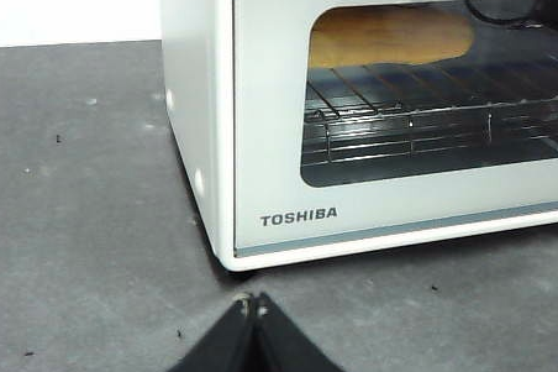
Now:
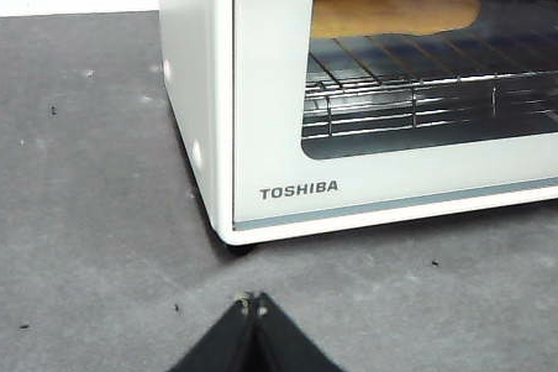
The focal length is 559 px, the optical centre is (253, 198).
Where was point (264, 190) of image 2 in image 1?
[265, 217]
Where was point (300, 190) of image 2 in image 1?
[300, 217]
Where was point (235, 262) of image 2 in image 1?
[236, 288]
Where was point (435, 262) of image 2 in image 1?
[434, 287]
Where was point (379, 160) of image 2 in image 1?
[377, 186]
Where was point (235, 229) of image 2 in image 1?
[236, 255]
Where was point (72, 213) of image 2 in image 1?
[76, 240]
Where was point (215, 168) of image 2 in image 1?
[216, 195]
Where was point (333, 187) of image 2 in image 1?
[333, 213]
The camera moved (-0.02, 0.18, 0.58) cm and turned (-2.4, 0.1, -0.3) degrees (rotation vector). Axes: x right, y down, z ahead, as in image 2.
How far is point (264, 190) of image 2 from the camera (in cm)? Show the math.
Same point in image 1: (265, 217)
Lens distortion: small
With the camera's turn undone = (265, 217) rotated by (2.4, -0.1, 0.3) degrees = (264, 194)
Shift in y = 194 − 190 = 4 px, too small to triangulate
Depth ≈ 27.3 cm
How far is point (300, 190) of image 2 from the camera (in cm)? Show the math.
Same point in image 1: (300, 217)
Lens distortion: small
With the camera's turn undone = (300, 217) rotated by (2.4, -0.1, 0.3) degrees = (299, 194)
Shift in y = 194 − 190 = 4 px, too small to triangulate
Depth ≈ 27.9 cm
